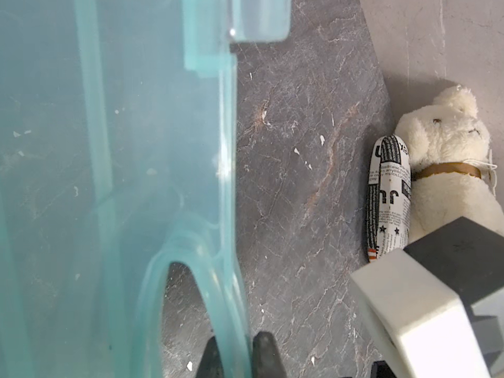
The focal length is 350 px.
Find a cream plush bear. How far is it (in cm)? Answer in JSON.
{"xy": [446, 137], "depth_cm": 44.4}
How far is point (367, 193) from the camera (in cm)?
42.9
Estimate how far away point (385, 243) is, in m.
0.384
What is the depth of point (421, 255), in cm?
10.7
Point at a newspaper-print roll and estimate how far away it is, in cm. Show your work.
Pixel: (389, 179)
Opposite edges: (367, 197), (410, 200)
Span in pixels = √((410 - 367)² + (200 - 197)²) = 43 px
Real span ≈ 4.9 cm
Distance = focal length × real span / span in pixels = 350 × 4.9 / 43 = 39.9 cm
